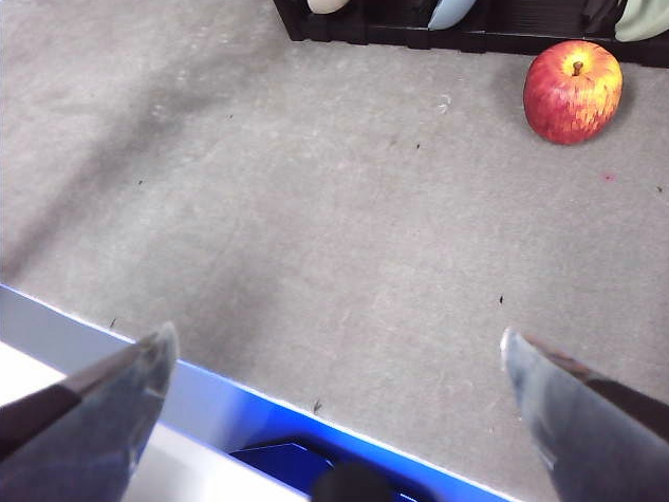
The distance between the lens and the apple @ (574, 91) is 346 millimeters.
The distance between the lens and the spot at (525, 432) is 316 millimeters.
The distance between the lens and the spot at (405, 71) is 480 millimeters.
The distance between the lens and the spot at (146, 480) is 376 millimeters.
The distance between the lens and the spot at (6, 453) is 72 millimeters.
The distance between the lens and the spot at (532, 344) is 120 millimeters.
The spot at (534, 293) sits 353 millimeters from the camera.
